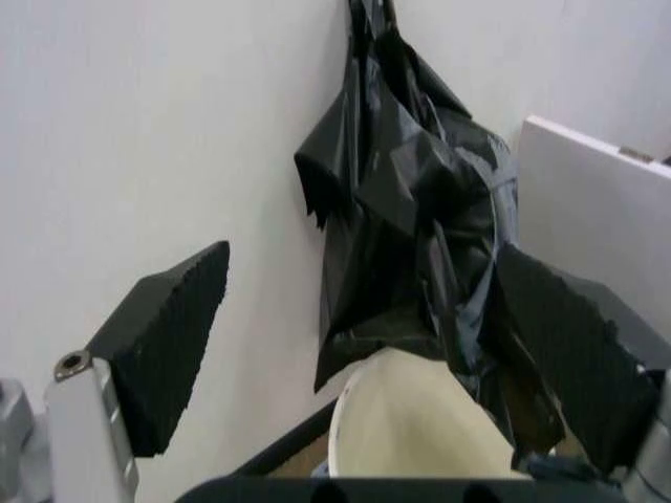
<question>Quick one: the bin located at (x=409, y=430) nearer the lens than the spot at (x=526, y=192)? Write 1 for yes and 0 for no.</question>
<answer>1</answer>
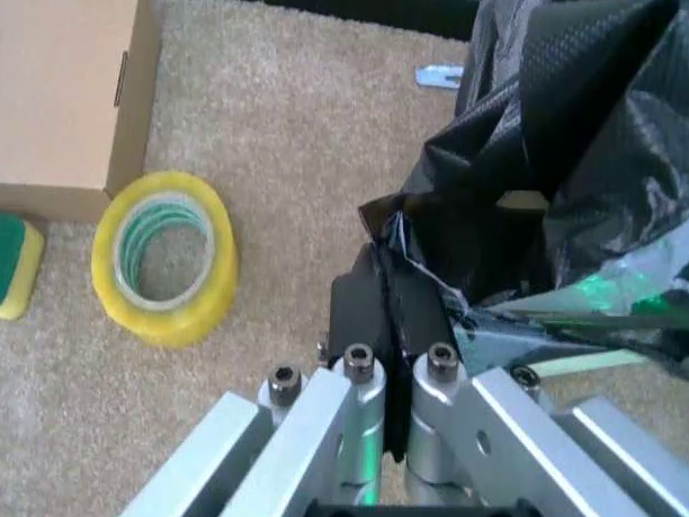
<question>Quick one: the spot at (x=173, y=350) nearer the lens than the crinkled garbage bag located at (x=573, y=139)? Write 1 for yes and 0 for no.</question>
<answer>0</answer>
